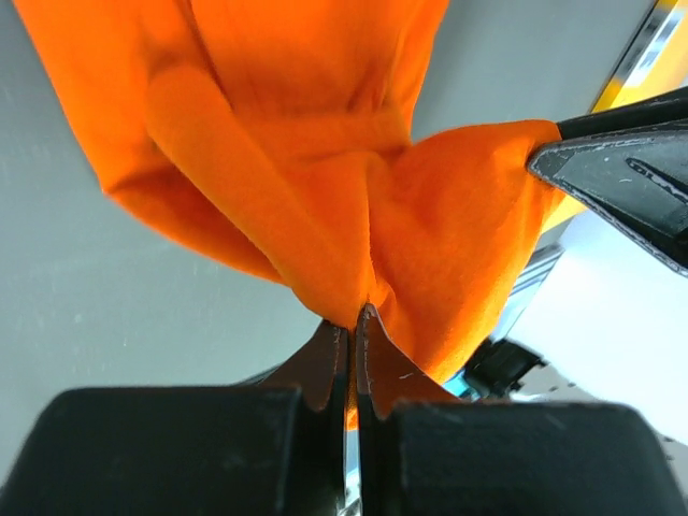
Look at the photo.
Question: Give the depth of the point at (x=323, y=59) relative to the camera. In cm, please.
Answer: 20.9 centimeters

Question: How much extra depth does the point at (x=149, y=347) have over the point at (x=400, y=294) (cm)?
Answer: 10.9 centimeters

Question: How much farther away does the point at (x=83, y=264) sit than the point at (x=97, y=171) (cm)?
Answer: 3.3 centimeters

Question: The point at (x=657, y=233) is further than the point at (x=521, y=420) by how much (cm)?
Answer: 14.5 centimeters

Question: dist the point at (x=400, y=294) to the point at (x=97, y=171) (cm)?
Answer: 14.6 centimeters

Question: How far apart are the point at (x=657, y=233) and the point at (x=521, y=420) in real space, point to point (cm)?
Answer: 18.8 centimeters

